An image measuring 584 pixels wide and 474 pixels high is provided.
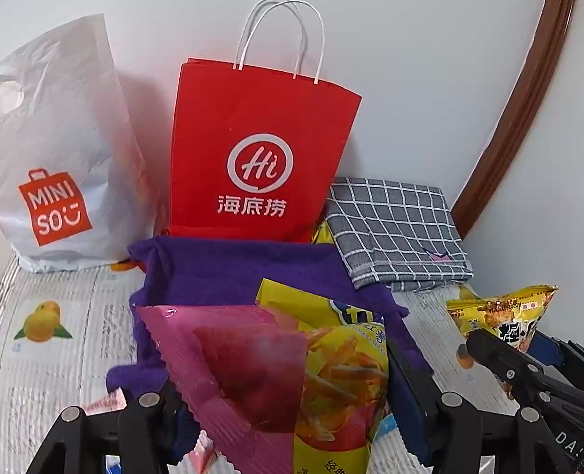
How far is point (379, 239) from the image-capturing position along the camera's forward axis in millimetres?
474

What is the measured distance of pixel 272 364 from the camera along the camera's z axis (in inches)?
3.09

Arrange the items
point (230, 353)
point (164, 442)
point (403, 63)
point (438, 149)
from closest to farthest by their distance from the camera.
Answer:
point (164, 442) < point (230, 353) < point (403, 63) < point (438, 149)

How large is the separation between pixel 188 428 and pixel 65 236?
331 mm

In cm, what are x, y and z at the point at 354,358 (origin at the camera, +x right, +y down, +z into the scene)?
(2.0, 3.9, 8.5)

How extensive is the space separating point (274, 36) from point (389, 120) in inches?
10.30

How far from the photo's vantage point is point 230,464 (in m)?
0.199

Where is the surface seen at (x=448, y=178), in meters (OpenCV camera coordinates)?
(0.382, -0.152, 0.627)

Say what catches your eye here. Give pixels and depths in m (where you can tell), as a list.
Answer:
- red paper bag (258, 159): 0.350 m
- fruit-print tablecloth (47, 365)

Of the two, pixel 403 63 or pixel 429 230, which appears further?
pixel 429 230

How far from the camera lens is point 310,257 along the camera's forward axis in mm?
447

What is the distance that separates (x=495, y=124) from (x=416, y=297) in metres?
0.490

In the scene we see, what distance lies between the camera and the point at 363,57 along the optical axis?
1.293ft

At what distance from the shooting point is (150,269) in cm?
32.6

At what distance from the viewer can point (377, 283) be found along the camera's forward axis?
414mm

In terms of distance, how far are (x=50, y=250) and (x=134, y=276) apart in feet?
0.421

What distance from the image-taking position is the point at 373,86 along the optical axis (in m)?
0.435

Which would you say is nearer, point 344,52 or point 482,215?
point 344,52
